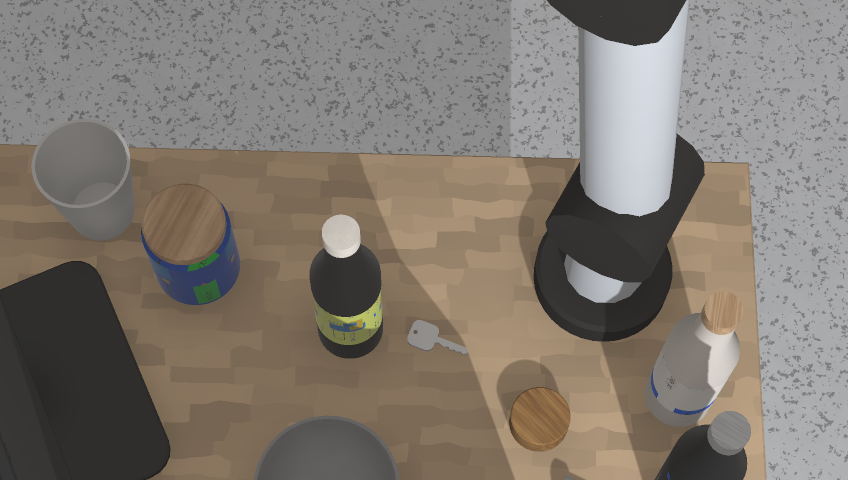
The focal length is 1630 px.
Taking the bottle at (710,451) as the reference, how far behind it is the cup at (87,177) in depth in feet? 0.9 ft
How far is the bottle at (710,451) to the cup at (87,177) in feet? 2.1 ft
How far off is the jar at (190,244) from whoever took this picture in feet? 4.6 ft
